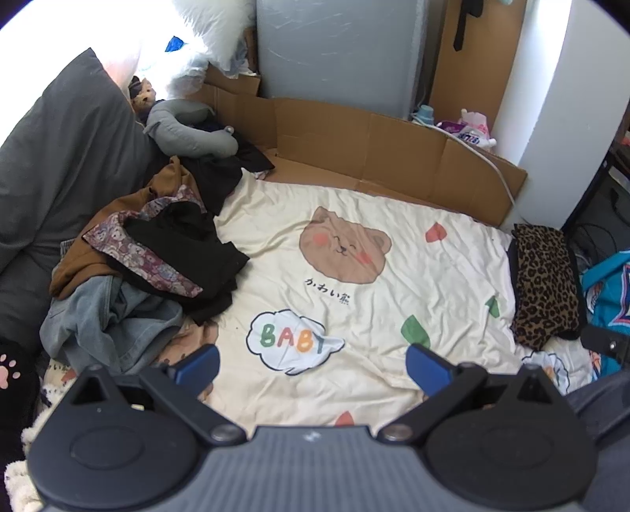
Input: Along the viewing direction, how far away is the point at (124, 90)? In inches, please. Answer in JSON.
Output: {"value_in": 21.0}
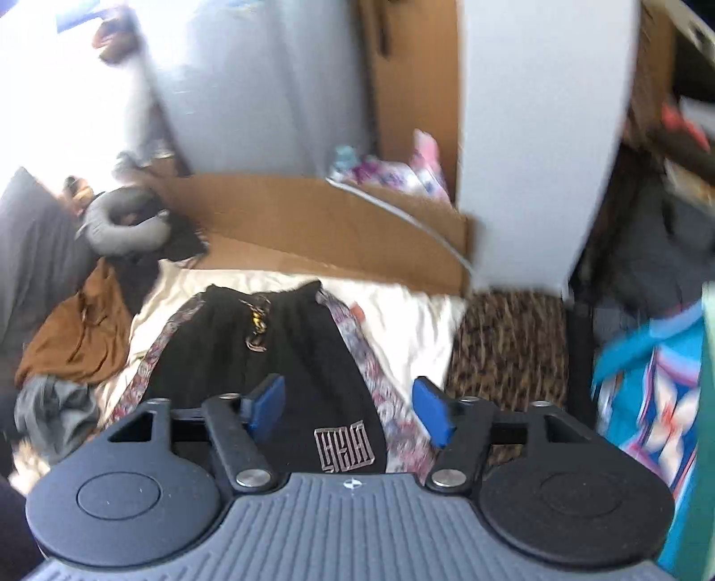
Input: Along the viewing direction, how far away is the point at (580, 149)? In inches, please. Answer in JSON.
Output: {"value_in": 14.5}
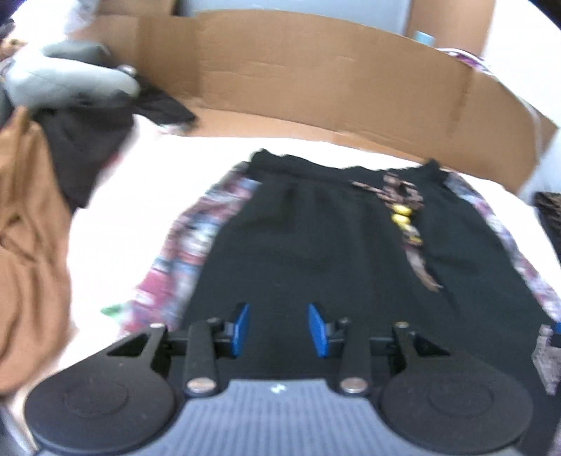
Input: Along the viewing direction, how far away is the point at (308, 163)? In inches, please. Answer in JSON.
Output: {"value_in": 11.4}
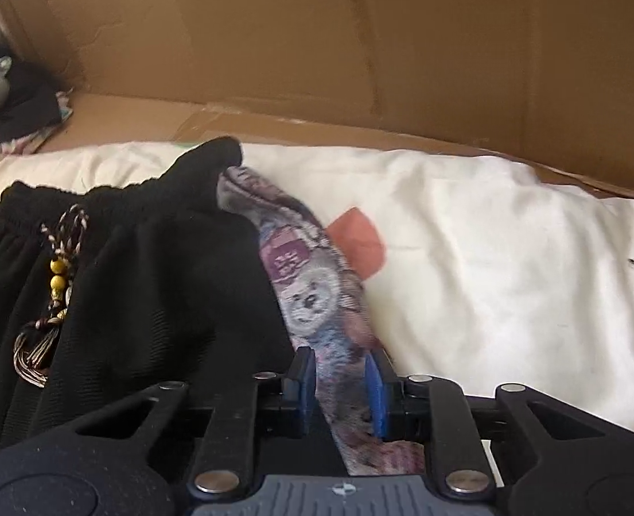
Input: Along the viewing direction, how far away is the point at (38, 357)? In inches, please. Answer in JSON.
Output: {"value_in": 9.1}
